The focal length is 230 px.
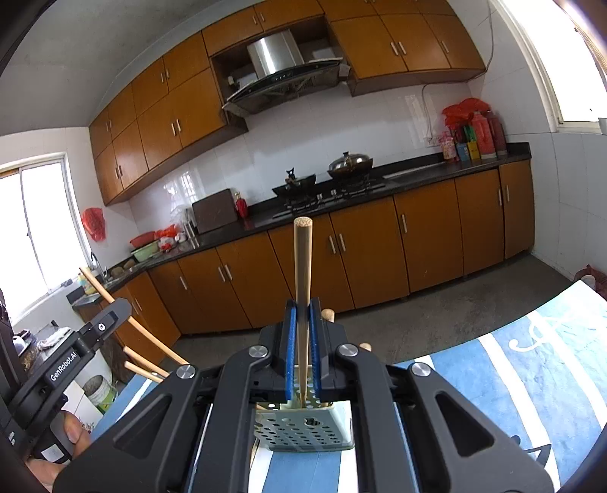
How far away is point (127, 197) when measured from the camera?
1.94 metres

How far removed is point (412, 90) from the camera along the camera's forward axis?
1.45 m

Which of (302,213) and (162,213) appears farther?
(162,213)

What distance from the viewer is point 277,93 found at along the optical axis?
4.582ft

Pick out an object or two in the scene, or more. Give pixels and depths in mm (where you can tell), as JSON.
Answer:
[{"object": "holder", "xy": [304, 430], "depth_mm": 213}, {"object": "chopstick", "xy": [302, 288]}, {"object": "blue cloth", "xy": [531, 379]}]

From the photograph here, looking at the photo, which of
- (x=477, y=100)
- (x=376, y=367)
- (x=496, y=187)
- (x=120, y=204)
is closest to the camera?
(x=376, y=367)

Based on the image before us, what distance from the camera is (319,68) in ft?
3.75

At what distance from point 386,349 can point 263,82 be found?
68.30 inches

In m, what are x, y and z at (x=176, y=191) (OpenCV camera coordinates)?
(-1.233, -0.532, 2.003)

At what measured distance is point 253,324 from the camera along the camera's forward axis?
163.8cm

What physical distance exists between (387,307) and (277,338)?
5.046ft

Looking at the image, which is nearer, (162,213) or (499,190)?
(499,190)

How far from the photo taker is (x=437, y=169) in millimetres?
1345

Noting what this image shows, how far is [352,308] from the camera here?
4.905 ft

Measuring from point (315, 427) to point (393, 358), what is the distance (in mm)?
1027

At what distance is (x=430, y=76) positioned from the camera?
120.2 centimetres

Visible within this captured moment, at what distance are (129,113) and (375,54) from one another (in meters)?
2.06

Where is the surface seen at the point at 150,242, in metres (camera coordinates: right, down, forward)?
(-1.505, -0.034, 1.957)
